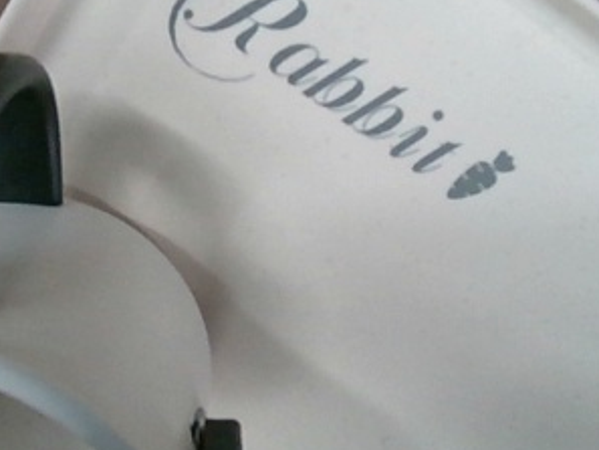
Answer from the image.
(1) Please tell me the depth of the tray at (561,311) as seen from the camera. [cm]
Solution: About 19.5 centimetres from the camera.
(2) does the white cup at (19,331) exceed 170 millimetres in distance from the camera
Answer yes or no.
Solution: no
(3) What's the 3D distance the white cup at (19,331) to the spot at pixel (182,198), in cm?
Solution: 8.1 centimetres or so.
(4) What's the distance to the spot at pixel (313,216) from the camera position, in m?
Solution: The camera is 0.188 metres from the spot at pixel (313,216).
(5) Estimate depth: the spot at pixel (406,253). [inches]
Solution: The depth is 7.5 inches.
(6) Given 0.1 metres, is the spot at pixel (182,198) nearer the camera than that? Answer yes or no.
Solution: no
